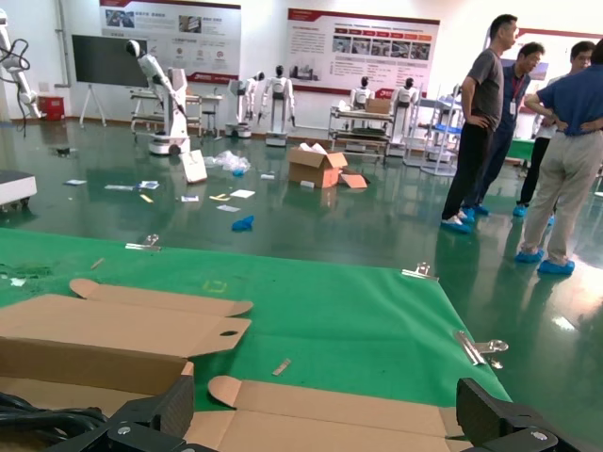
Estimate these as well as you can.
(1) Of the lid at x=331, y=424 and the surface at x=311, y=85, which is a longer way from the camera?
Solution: As for the lid at x=331, y=424 and the surface at x=311, y=85, the farther away is the surface at x=311, y=85.
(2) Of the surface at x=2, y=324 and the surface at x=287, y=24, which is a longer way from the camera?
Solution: As for the surface at x=2, y=324 and the surface at x=287, y=24, the farther away is the surface at x=287, y=24.
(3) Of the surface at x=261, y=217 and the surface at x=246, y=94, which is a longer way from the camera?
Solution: As for the surface at x=261, y=217 and the surface at x=246, y=94, the farther away is the surface at x=246, y=94.
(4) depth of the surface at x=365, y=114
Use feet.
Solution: The surface at x=365, y=114 has a depth from the camera of 19.1 ft.
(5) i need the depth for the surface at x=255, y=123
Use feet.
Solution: Looking through the camera, the surface at x=255, y=123 is about 21.6 ft away.
